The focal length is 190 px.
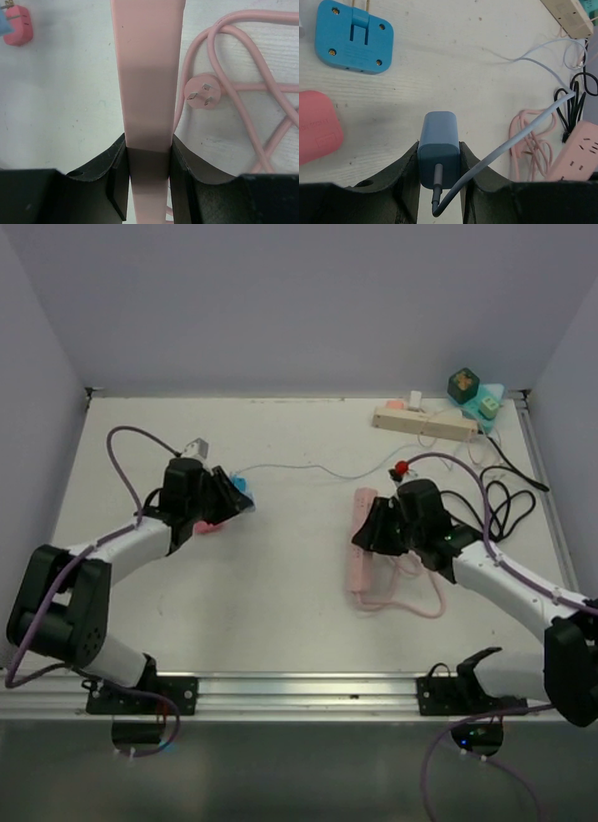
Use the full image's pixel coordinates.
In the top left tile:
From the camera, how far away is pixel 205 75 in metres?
0.204

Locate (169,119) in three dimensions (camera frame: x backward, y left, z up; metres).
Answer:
(-0.098, -0.010, -0.004)

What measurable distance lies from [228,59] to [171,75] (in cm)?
13.6

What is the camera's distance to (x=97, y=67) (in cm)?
27.7

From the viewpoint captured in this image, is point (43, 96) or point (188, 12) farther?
point (43, 96)

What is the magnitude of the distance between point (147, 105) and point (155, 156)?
0.037 meters

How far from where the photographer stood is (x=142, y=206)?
0.148m

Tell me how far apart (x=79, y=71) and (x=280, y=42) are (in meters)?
0.257

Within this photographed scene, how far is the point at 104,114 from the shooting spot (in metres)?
0.285

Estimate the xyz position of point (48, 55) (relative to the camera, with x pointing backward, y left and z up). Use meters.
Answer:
(-0.322, 0.168, 0.095)

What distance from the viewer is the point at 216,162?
0.216 meters

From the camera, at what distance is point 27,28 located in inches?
12.80

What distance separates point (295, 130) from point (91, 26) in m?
0.272

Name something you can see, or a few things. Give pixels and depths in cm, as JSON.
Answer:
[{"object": "long pink plastic socket strip", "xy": [147, 62], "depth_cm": 8.1}]

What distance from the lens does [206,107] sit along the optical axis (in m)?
0.211

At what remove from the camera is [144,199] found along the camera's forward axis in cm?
14.1

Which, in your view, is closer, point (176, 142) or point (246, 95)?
point (176, 142)

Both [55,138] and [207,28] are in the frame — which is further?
[55,138]
